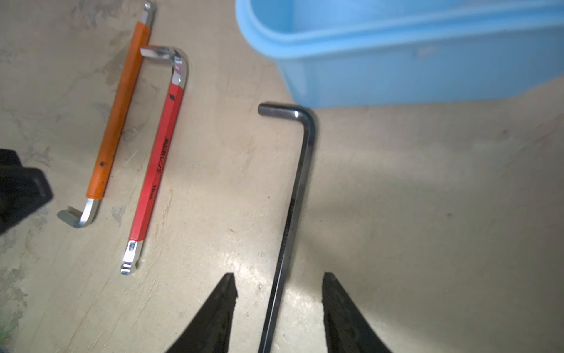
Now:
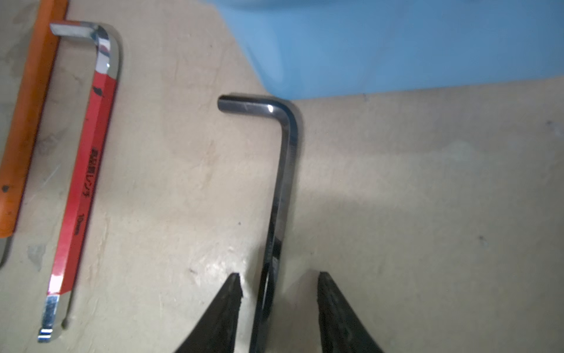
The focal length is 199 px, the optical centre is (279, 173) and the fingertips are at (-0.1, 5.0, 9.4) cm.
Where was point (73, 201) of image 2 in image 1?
[150, 175]
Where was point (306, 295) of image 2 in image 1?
[315, 252]
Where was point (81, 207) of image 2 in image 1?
[155, 180]
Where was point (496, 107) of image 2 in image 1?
[463, 121]
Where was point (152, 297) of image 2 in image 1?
[201, 248]
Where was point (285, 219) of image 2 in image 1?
[303, 195]
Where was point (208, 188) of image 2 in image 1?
[247, 170]
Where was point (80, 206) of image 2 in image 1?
[154, 178]
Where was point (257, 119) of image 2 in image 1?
[285, 121]
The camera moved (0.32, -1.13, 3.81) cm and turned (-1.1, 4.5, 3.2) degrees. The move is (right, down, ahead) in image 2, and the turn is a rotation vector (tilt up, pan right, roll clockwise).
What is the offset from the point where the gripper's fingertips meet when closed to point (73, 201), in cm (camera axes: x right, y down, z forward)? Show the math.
Same point in image 1: (150, 175)
Lens distortion: small
Without the rotation = (150, 175) rotated by (1.1, -4.5, -3.2) degrees = (127, 179)
Shift in x = 127 − 73 = 54 px
Pixels from centre = 127 − 279 = -152 px
Depth = (focal length × move right − pixels from centre × move ahead) / shift = (199 × 0.32 − (-152) × 3.81) / 54 = (63.68 − (-579.12)) / 54 = 642.8 / 54 = 11.9 cm
Right of the camera ≈ -12.3 cm
Down from the camera ≈ 1.5 cm
From the fingertips = (right, down, depth) − fingertips = (-12.3, 1.5, 11.9) − (-0.1, 5.0, 9.4) = (-12.2, -3.5, 2.5) cm
Between the fingers? no
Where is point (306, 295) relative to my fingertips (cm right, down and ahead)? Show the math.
Same point in image 1: (315, 252)
Lens distortion: small
Without the rotation = (315, 252) rotated by (1.1, -4.5, -3.2) degrees = (303, 245)
Shift in y = 245 − 295 = -50 px
Pixels from centre = 245 − 173 = 72 px
Depth = (focal length × move down − pixels from centre × move ahead) / shift = (199 × (-1.13) − 72 × 3.81) / (-50) = (-224.87 − 274.32) / (-50) = -499.19 / (-50) = 10.0 cm
Right of the camera ≈ 1.4 cm
Down from the camera ≈ 5.7 cm
From the fingertips = (right, down, depth) − fingertips = (1.4, 5.7, 10.0) − (-0.1, 5.0, 9.4) = (1.5, 0.7, 0.6) cm
Between the fingers? yes
